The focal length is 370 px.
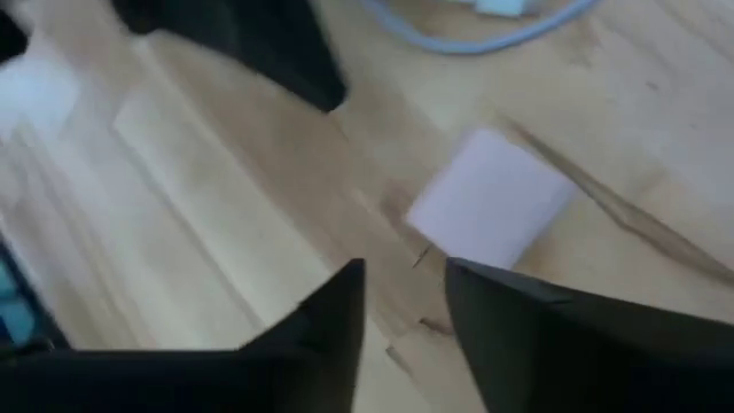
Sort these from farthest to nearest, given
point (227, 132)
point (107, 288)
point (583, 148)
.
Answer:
1. point (107, 288)
2. point (227, 132)
3. point (583, 148)

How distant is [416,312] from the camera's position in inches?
6.52

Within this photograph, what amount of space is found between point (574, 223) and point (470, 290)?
0.262ft

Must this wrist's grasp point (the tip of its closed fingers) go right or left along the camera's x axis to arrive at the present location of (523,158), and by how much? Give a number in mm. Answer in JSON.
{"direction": "right", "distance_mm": 53}

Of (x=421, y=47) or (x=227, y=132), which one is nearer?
(x=421, y=47)

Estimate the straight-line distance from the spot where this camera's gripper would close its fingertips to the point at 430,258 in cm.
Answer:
5.8

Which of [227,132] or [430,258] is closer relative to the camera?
[430,258]

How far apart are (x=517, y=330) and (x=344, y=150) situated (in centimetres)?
13.3

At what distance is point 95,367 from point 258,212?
172mm

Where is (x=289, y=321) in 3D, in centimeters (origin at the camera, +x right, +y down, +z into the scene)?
(-1.4, 2.0, 6.7)

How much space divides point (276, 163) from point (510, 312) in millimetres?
156

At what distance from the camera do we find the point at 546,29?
148 millimetres

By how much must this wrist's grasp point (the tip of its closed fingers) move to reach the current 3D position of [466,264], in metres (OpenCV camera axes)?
(0.016, -0.004, -0.011)

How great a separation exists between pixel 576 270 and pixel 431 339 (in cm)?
6.5

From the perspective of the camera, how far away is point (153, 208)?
238 mm

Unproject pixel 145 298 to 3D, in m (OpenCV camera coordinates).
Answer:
(-0.142, 0.058, 0.237)

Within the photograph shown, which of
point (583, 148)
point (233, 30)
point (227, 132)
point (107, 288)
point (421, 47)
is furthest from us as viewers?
point (107, 288)

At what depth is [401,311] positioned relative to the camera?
0.552ft

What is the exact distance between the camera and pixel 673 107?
13.1 cm

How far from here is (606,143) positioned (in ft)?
0.455

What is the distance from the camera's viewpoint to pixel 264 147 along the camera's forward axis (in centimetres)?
20.3

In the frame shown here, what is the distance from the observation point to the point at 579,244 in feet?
0.463

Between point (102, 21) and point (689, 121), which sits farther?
point (102, 21)

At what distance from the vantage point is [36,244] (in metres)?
0.291

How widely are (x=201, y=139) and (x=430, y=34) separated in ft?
0.475

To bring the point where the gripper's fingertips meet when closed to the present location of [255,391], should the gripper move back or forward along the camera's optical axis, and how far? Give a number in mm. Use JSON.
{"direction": "back", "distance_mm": 74}

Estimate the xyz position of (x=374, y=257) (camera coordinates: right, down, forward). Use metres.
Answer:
(0.004, 0.023, 0.174)
